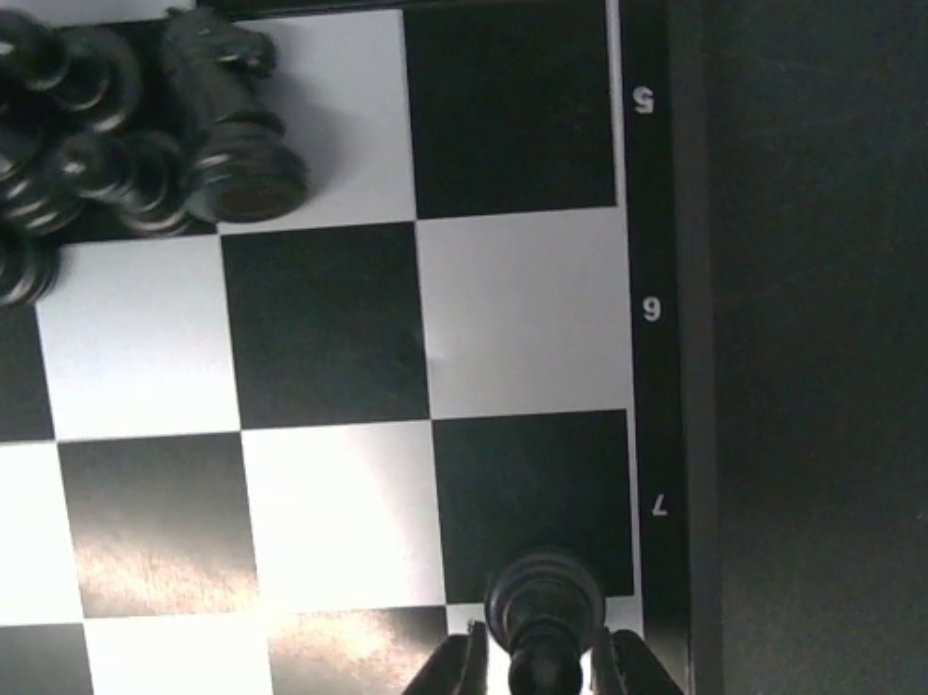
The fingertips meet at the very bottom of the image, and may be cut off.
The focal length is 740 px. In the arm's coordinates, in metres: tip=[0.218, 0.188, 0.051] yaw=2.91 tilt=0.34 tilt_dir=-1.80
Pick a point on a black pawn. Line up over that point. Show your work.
Black pawn: pixel (546, 606)
Spot straight below the gripper: (540, 671)
Gap right in the picture ≈ 0.001 m
Gap up in the picture ≈ 0.003 m
Picture right, in the arm's axes = (cos(yaw), sin(yaw)) = (cos(2.91), sin(2.91)) = (-0.973, 0.230)
Picture up, in the arm's axes = (-sin(yaw), cos(yaw)) = (-0.230, -0.973)
Move = gap right × picture right + gap up × picture up = 0.001 × (-0.973, 0.230) + 0.003 × (-0.230, -0.973) = (-0.002, -0.003) m
Target = tip + move = (0.218, 0.188) + (-0.002, -0.003) = (0.216, 0.185) m
Length of the move = √((-0.002)² + (-0.003)²) = 0.004 m
Lined up to begin with (within 0.02 m)? 0.004 < 0.02, so yes
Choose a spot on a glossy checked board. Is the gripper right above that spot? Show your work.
Glossy checked board: pixel (233, 474)
Spot straight below the gripper: (540, 671)
Gap right in the picture ≈ -0.050 m
Gap up in the picture ≈ 0.021 m
Picture right, in the arm's axes = (cos(yaw), sin(yaw)) = (cos(2.91), sin(2.91)) = (-0.973, 0.230)
Picture up, in the arm's axes = (-sin(yaw), cos(yaw)) = (-0.230, -0.973)
Move = gap right × picture right + gap up × picture up = -0.050 × (-0.973, 0.230) + 0.021 × (-0.230, -0.973) = (0.044, -0.032) m
Target = tip + move = (0.218, 0.188) + (0.044, -0.032) = (0.262, 0.156) m
Length of the move = √(0.044² + (-0.032)²) = 0.054 m
Lined up (within 0.02 m)? 0.054 ≥ 0.02, so no
